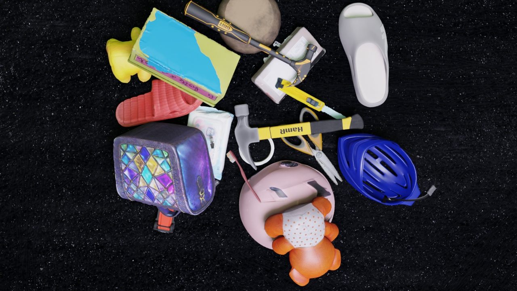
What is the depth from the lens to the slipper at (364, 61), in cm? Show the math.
Edges: (352, 3), (381, 104)
True size across the view ~ 26.2 cm
Size in pixels = sqrt((381 - 352)**2 + (104 - 3)**2) = 105 px
Focal length ~ 370 px
Distance = focal length * true size / size in pixels = 370 * 26.2 / 105 = 92.3 cm
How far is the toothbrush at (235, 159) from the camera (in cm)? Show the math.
Edges: (227, 152), (260, 200)
True size across the view ~ 14.5 cm
Size in pixels = sqrt((260 - 227)**2 + (200 - 152)**2) = 58 px
Distance = focal length * true size / size in pixels = 370 * 14.5 / 58 = 92.5 cm
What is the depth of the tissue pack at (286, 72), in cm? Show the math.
Edges: (313, 36), (262, 91)
True size across the view ~ 18.8 cm
Size in pixels = sqrt((313 - 262)**2 + (91 - 36)**2) = 75 px
Distance = focal length * true size / size in pixels = 370 * 18.8 / 75 = 92.7 cm
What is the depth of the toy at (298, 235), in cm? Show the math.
Edges: (294, 207), (322, 275)
True size across the view ~ 16.6 cm
Size in pixels = sqrt((322 - 294)**2 + (275 - 207)**2) = 74 px
Distance = focal length * true size / size in pixels = 370 * 16.6 / 74 = 83.0 cm
